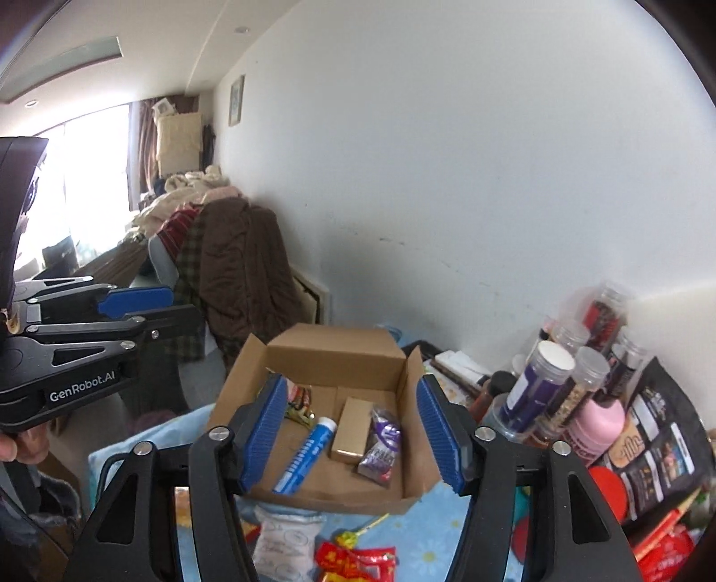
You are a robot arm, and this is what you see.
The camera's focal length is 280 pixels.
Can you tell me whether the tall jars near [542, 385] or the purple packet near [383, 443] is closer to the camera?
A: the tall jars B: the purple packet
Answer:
A
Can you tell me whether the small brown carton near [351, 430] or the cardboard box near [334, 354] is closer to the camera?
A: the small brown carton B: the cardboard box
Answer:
A
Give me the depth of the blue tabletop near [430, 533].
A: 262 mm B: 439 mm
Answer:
A
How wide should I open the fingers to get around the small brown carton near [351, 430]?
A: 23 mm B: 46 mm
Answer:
B
